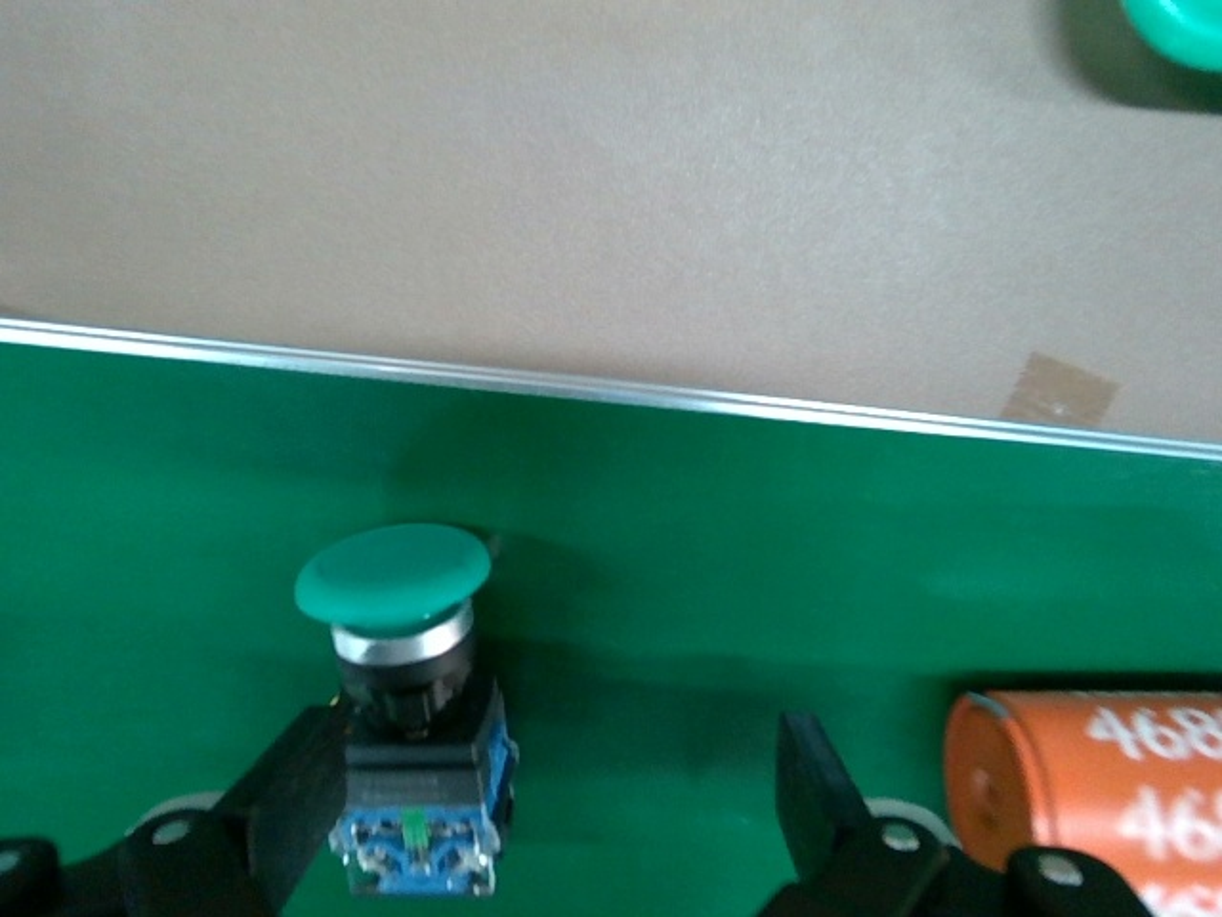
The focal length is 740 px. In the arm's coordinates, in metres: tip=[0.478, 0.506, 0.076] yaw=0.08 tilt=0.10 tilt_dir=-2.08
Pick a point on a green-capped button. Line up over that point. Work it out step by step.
Green-capped button: at (384, 581)
Where the gripper would land: (573, 700)
Error right in the image ≈ -0.036 m
Error up in the image ≈ 0.036 m
Image right, in the arm's axes = (cos(yaw), sin(yaw)) = (cos(0.08), sin(0.08)) = (0.997, 0.080)
Image up, in the arm's axes = (-sin(yaw), cos(yaw)) = (-0.080, 0.997)
Move = error right × image right + error up × image up = -0.036 × (0.997, 0.080) + 0.036 × (-0.080, 0.997) = (-0.039, 0.033) m
Target = tip + move = (0.478, 0.506) + (-0.039, 0.033) = (0.439, 0.539) m
Distance to move = √((-0.039)² + 0.033²) = 0.051 m
Lined up before the move (within 0.02 m)? 0.051 ≥ 0.02, so no
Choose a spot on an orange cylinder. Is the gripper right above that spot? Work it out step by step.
Orange cylinder: at (1104, 774)
Where the gripper would land: (573, 700)
Error right in the image ≈ 0.110 m
Error up in the image ≈ -0.002 m
Image right, in the arm's axes = (cos(yaw), sin(yaw)) = (cos(0.08), sin(0.08)) = (0.997, 0.080)
Image up, in the arm's axes = (-sin(yaw), cos(yaw)) = (-0.080, 0.997)
Move = error right × image right + error up × image up = 0.110 × (0.997, 0.080) + (-0.002) × (-0.080, 0.997) = (0.110, 0.007) m
Target = tip + move = (0.478, 0.506) + (0.110, 0.007) = (0.588, 0.513) m
Distance to move = √(0.110² + 0.007²) = 0.110 m
Lined up (within 0.02 m)? 0.110 ≥ 0.02, so no
